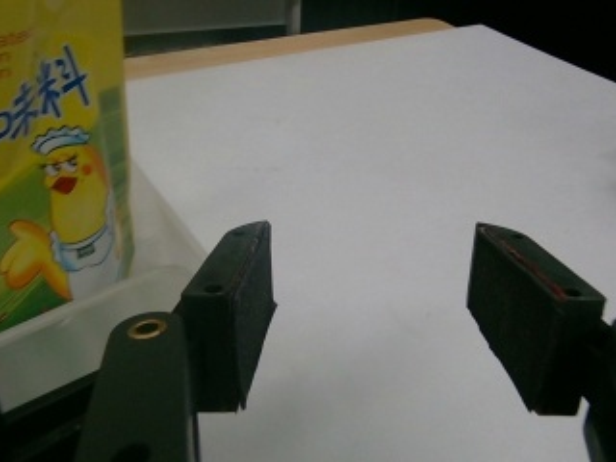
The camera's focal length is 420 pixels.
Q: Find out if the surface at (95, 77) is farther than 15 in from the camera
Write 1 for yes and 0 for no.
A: 0
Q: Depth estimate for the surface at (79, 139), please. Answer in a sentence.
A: The surface at (79, 139) is at a depth of 5.9 in.
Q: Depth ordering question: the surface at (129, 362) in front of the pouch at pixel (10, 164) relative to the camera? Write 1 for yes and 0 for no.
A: 1
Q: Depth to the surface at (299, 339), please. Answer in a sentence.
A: The surface at (299, 339) has a depth from the camera of 8.2 in.
